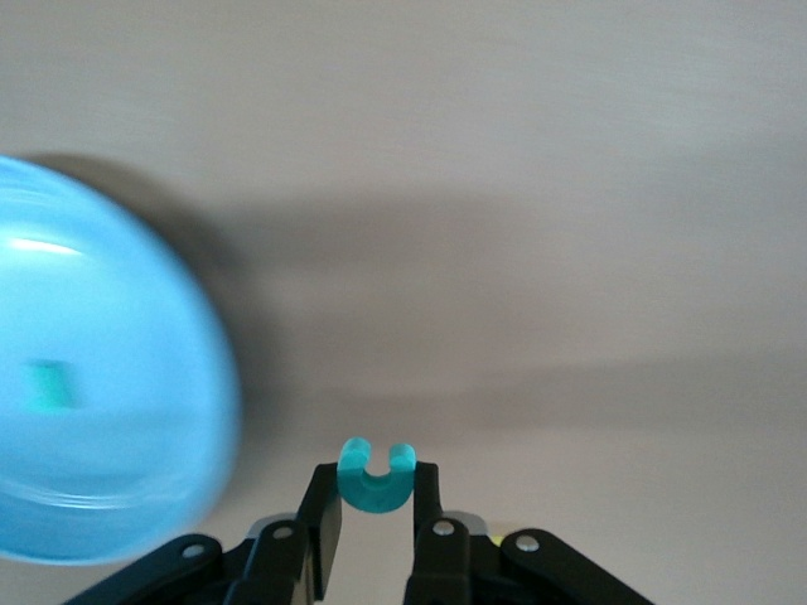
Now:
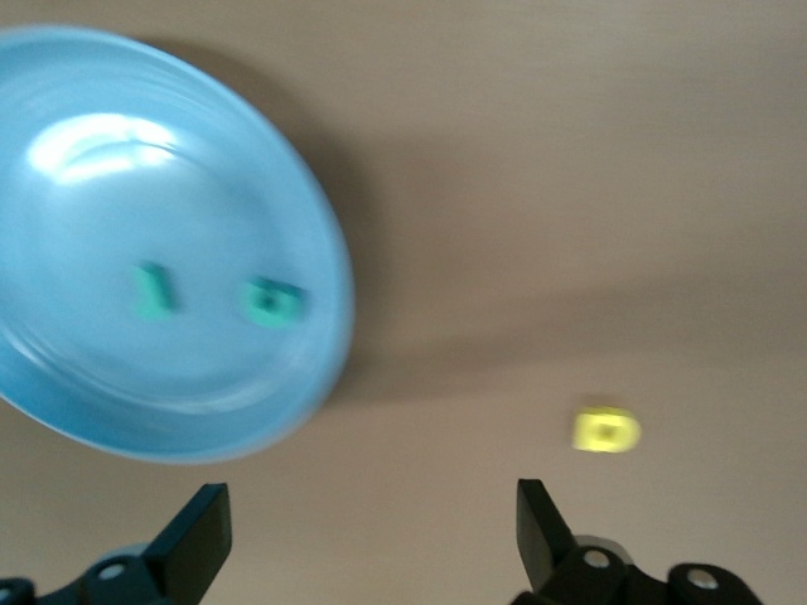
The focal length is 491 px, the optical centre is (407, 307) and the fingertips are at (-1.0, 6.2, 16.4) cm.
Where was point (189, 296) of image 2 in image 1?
[90, 390]
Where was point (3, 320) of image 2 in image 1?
out of view
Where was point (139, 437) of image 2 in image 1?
[48, 540]
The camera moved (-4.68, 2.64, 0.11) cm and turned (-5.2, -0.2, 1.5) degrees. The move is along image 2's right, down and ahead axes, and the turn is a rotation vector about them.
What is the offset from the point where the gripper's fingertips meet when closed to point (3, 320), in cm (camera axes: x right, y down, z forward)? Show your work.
Match in image 1: out of view, so can't triangulate
Estimated depth ~ 23.8 cm
Right of the camera ~ -19.9 cm
Down from the camera ~ 0.6 cm
From the fingertips = (right, down, depth) - fingertips = (-19.9, 0.6, 23.8) - (-1.0, 6.2, 16.4) = (-18.9, -5.6, 7.4) cm
Between the fingers? no
